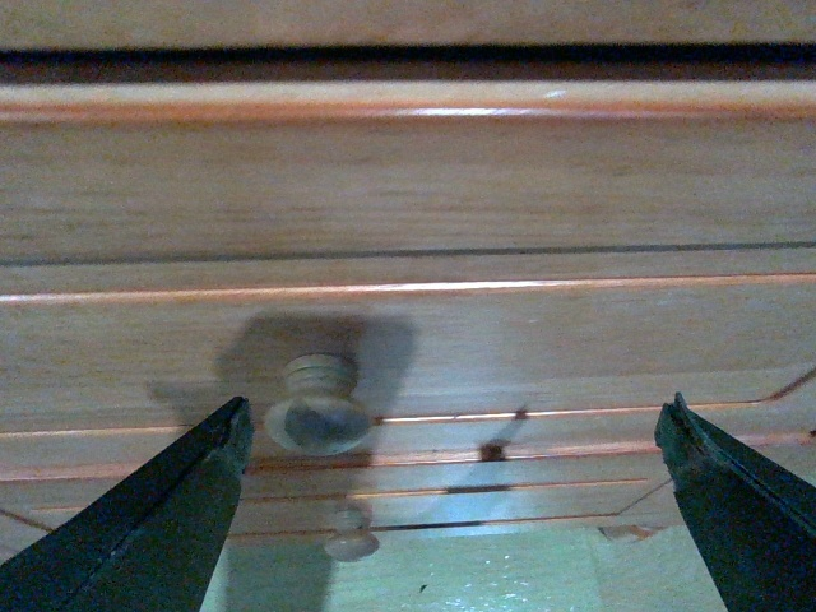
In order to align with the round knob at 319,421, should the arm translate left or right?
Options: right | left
left

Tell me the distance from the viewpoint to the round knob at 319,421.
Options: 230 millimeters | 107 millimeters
107 millimeters

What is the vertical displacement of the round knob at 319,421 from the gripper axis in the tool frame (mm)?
Down by 4 millimeters.

